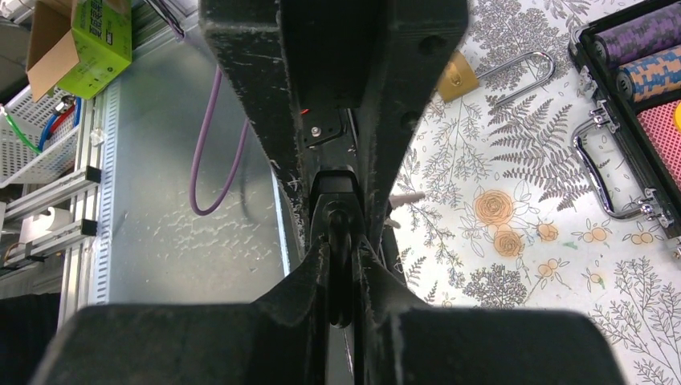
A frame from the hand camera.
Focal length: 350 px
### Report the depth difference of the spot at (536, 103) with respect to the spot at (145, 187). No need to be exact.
roughly -21 centimetres

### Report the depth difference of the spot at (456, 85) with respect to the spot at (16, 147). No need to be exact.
roughly -54 centimetres

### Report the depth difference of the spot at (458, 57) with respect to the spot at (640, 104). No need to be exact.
roughly 10 centimetres

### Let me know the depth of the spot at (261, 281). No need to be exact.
roughly 46 centimetres

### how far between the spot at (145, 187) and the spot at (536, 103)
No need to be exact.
roughly 61 centimetres

